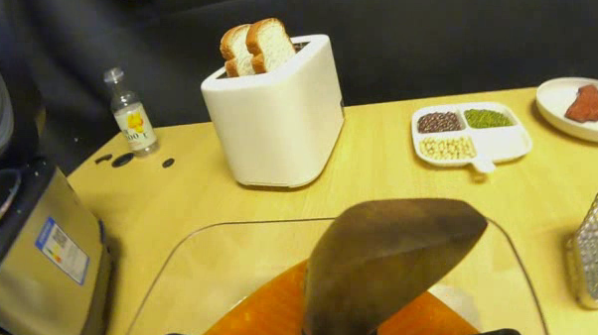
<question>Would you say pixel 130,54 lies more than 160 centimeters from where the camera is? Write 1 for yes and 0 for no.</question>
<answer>0</answer>
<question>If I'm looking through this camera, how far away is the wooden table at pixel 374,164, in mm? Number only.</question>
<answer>410</answer>
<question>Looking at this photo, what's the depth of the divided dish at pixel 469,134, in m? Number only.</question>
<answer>0.391</answer>
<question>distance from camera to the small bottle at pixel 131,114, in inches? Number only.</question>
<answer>21.0</answer>
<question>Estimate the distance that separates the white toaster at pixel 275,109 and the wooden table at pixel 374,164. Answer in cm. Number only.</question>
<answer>16.1</answer>
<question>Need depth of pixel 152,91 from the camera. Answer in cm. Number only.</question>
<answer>70.3</answer>
